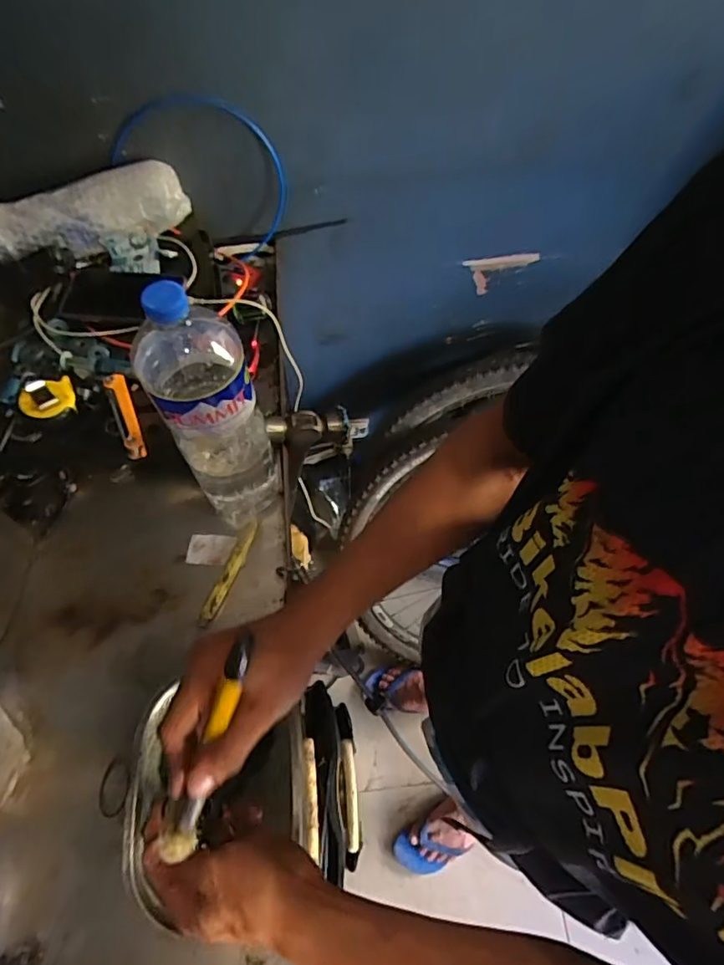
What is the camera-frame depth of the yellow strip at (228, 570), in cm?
60.3
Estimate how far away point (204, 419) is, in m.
0.475
